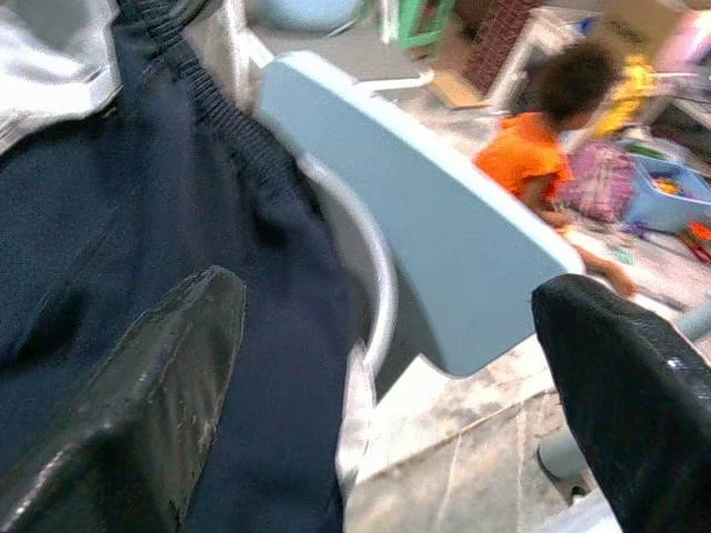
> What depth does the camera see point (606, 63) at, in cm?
109.4 centimetres
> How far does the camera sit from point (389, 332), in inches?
13.1 inches
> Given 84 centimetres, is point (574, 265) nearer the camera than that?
Yep
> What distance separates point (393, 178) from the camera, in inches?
16.4 inches
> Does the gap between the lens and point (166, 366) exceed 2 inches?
Yep
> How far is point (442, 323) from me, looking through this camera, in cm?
43.7 centimetres
